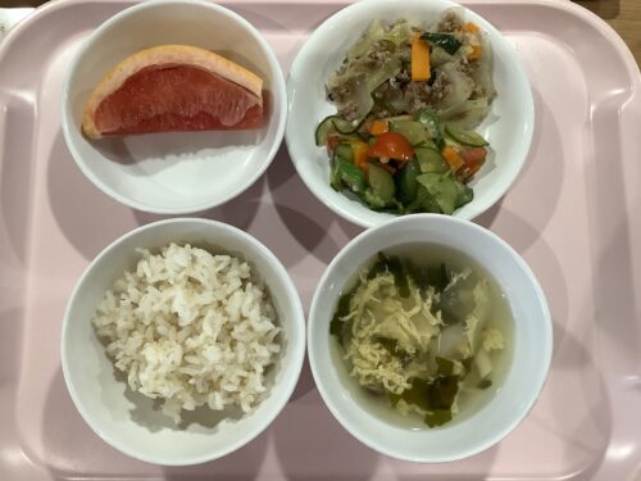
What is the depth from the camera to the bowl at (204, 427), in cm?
31.6
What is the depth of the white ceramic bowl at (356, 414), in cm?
31.9
